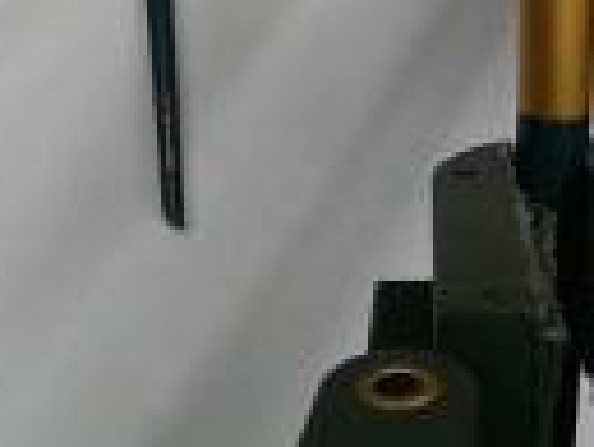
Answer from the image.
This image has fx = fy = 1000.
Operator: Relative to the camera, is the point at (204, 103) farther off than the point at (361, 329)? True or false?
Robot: True
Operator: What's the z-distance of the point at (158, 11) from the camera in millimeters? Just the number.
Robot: 286
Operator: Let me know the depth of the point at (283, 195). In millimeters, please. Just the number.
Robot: 260
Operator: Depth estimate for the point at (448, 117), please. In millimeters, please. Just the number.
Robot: 271
